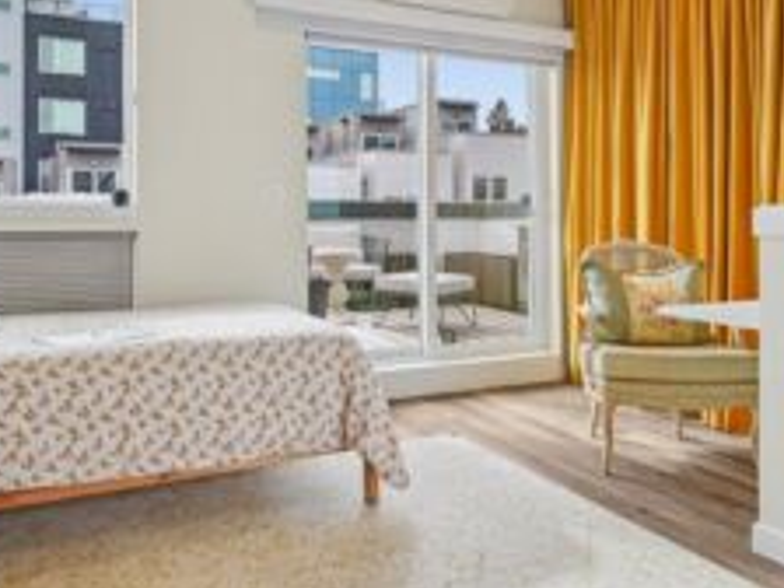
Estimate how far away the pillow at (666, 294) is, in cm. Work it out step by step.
Endpoints: (627, 326), (707, 326)
Physical span ≈ 35.8 cm
Apparent span = 707 - 627 = 80 px
Focal length ≈ 620 px
Distance = focal length * physical span / apparent span = 620 * 35.8 / 80 = 277.4 cm
